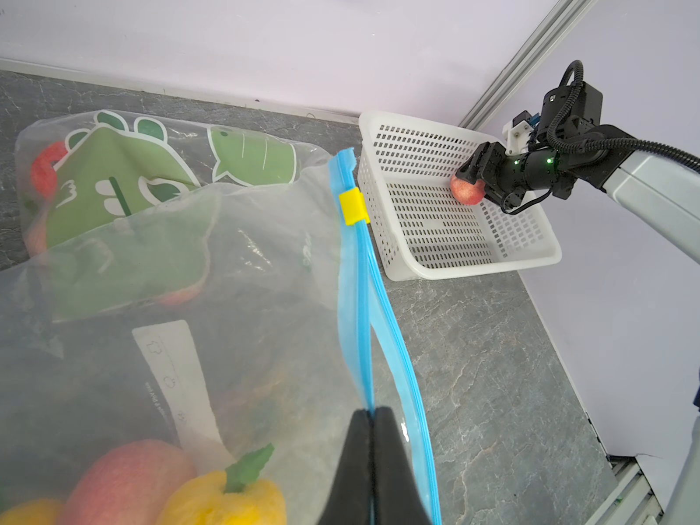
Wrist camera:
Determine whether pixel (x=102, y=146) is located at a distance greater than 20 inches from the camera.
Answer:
No
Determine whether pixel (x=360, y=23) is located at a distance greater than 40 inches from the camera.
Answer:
No
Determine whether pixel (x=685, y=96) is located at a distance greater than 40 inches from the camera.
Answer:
No
